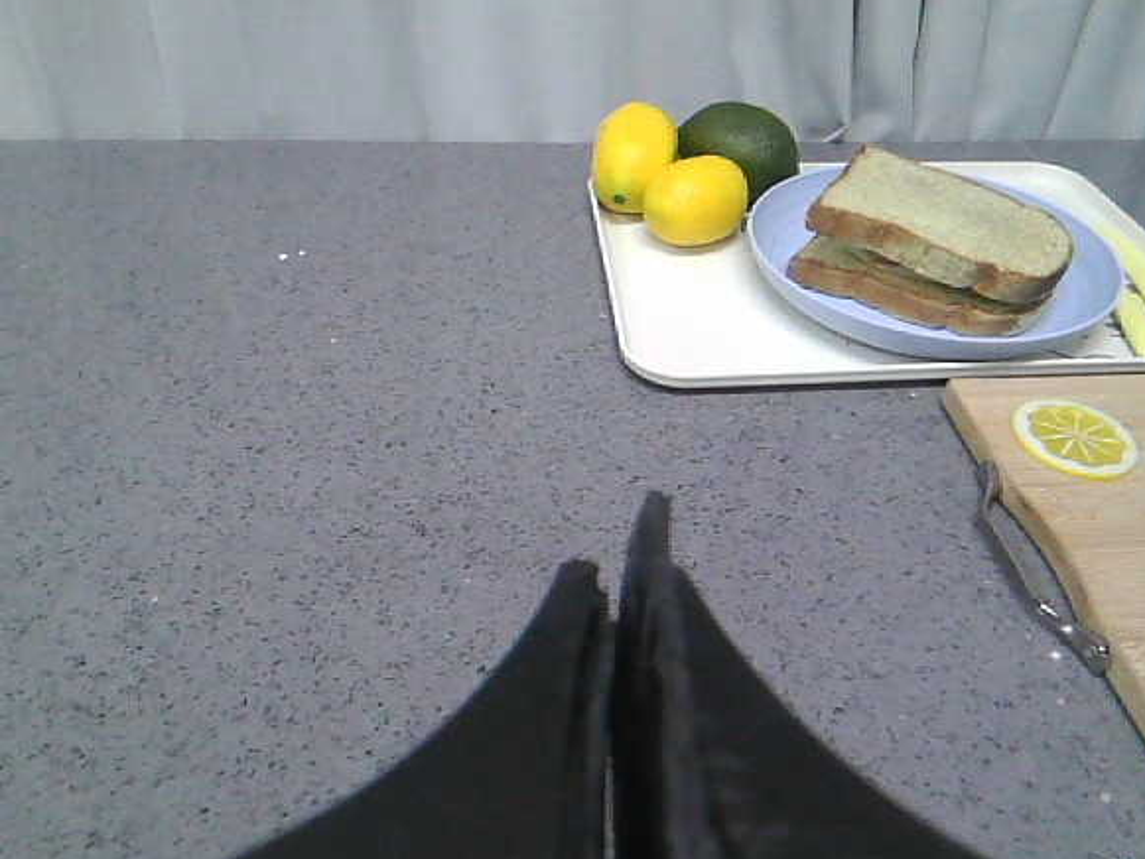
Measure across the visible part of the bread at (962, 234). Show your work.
Real size ≈ 13.7 cm
Edge pixels: (835, 182), (1061, 275)
Size in the image = sqrt((1061 - 835)^2 + (275 - 182)^2) = 244 px
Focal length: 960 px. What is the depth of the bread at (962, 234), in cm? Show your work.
Distance = focal length * real size / size in the image = 960 * 13.7 / 244 = 53.9 cm
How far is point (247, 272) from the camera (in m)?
0.59
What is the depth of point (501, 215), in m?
0.67
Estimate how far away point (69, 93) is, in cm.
70.7
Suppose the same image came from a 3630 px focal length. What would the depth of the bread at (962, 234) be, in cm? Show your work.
Distance = focal length * real size / size in the image = 3630 * 13.7 / 244 = 203.8 cm
